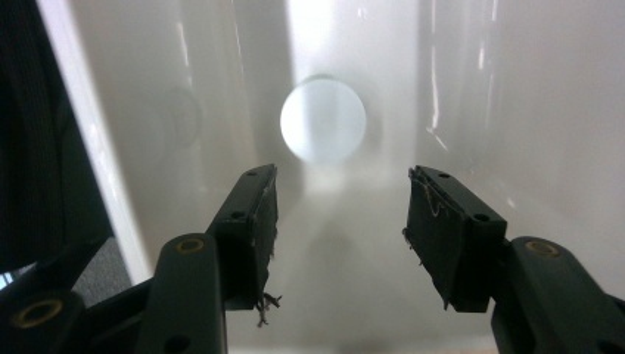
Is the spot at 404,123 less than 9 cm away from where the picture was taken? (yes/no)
No
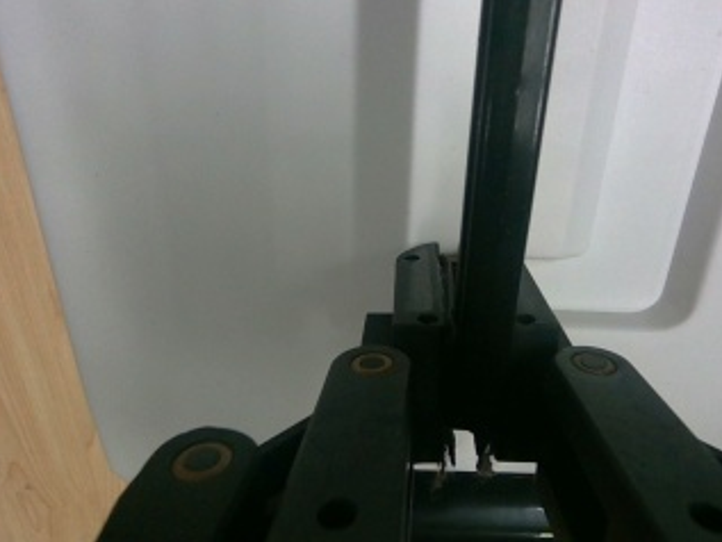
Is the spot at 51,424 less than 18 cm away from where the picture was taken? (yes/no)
No
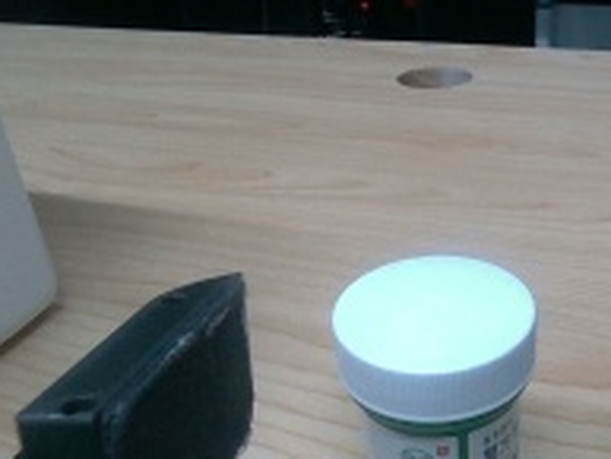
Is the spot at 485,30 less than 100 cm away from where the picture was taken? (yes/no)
No
